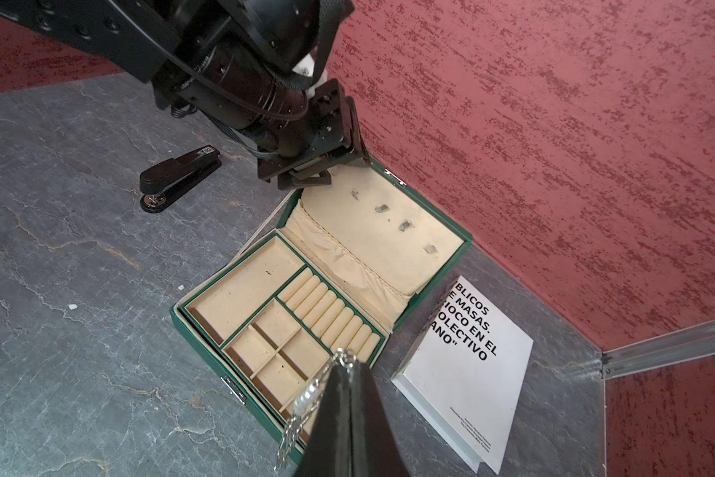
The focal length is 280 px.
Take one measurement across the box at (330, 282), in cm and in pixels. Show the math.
True span ≈ 30.2 cm
Edge pixels: (224, 382), (421, 197)
Span in pixels = sqrt((421 - 224)^2 + (382 - 197)^2) = 270 px
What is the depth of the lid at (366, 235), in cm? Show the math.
True span ≈ 16.6 cm
Edge pixels: (331, 279), (403, 191)
Span in pixels = sqrt((403 - 331)^2 + (279 - 191)^2) = 114 px
Depth = focal length * true span / span in pixels = 280 * 16.6 / 114 = 40.8 cm
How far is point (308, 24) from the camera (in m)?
0.161
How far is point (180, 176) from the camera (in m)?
0.459
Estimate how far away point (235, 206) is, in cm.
50.6
